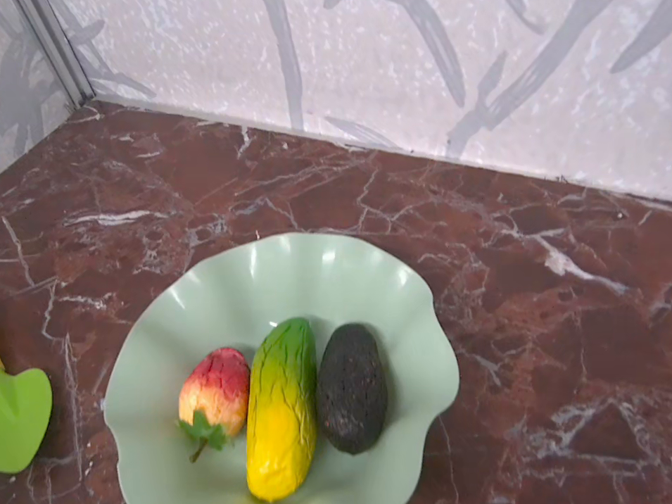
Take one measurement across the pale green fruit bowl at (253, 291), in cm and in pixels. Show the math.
True span ≈ 21.2 cm
Edge pixels: (119, 458), (446, 336)
Apparent span = sqrt((446 - 119)^2 + (458 - 336)^2) = 349 px
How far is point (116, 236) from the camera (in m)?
0.513
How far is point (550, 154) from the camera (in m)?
0.486
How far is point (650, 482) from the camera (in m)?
0.296
